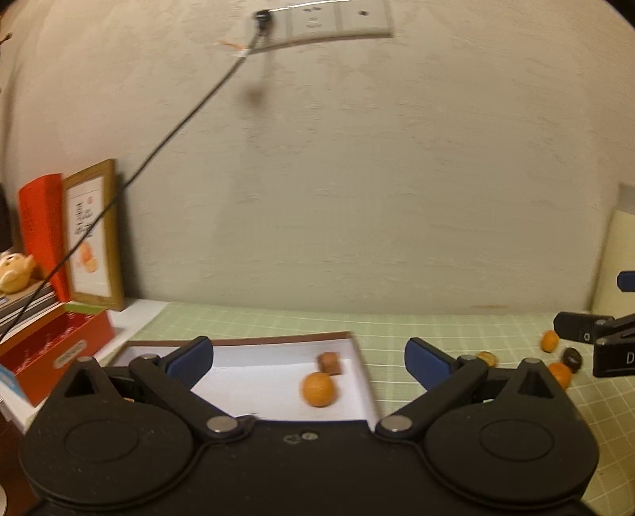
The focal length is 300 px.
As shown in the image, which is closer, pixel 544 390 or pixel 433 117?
pixel 544 390

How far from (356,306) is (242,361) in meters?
0.246

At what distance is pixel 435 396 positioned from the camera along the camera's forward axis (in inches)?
2.78

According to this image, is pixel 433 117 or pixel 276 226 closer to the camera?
pixel 433 117

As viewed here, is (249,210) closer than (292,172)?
No

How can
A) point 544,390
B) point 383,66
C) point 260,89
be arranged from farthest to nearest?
point 260,89 → point 383,66 → point 544,390

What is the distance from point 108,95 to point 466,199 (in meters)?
0.834

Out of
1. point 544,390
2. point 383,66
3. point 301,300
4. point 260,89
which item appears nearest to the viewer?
point 544,390

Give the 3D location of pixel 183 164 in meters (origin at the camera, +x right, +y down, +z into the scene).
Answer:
(-0.258, -0.210, 0.532)

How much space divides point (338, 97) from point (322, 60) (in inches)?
3.08

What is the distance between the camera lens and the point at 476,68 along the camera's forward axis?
357mm

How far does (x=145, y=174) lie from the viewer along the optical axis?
55.9cm

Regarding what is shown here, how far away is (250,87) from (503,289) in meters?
0.595

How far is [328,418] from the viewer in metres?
0.292

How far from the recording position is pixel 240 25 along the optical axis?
412 mm

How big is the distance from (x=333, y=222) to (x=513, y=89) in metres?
0.416

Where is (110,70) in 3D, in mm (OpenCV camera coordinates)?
(-514, -507, 489)

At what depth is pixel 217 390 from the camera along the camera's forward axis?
344mm

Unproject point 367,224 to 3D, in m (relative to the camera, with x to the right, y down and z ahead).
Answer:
(0.095, -0.077, 0.495)

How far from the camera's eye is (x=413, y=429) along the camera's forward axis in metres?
0.058

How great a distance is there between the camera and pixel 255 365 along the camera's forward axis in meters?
0.391

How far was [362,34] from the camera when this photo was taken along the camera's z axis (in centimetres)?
38.0

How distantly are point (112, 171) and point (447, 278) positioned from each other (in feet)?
2.400
